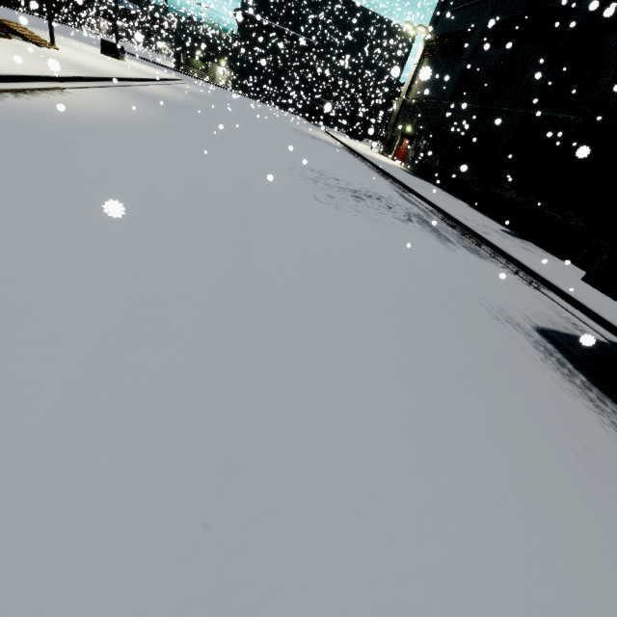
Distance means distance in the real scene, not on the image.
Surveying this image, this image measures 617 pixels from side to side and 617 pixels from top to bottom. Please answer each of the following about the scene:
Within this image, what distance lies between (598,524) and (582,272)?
40.1ft

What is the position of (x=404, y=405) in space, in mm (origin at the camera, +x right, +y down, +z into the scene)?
(994, 1004, 3195)

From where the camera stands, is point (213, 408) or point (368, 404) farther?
point (368, 404)

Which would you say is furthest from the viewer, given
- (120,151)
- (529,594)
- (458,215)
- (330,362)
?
(458,215)

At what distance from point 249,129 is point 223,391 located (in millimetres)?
18322

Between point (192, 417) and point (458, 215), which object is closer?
point (192, 417)

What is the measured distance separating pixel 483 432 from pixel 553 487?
70 centimetres

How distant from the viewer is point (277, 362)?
3.12m

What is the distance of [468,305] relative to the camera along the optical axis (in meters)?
6.02

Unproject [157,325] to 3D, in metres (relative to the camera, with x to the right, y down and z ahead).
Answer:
(-1.49, 0.17, 3.04)

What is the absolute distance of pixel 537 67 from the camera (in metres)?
15.6

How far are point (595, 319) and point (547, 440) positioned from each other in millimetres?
6053

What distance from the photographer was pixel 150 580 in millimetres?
1583

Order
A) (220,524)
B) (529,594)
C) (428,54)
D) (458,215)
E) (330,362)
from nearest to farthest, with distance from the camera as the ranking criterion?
(220,524), (529,594), (330,362), (458,215), (428,54)

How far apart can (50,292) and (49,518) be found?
6.95 ft

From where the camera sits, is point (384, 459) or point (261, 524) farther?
point (384, 459)

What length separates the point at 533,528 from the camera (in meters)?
2.50

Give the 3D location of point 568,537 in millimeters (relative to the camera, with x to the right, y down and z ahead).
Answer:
(2142, 1887, 2543)

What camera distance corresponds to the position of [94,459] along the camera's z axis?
6.38 feet

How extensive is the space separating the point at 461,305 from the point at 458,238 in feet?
19.6

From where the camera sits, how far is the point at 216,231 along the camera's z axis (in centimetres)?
519

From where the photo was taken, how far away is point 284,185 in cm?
931

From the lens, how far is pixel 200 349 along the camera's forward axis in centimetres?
294
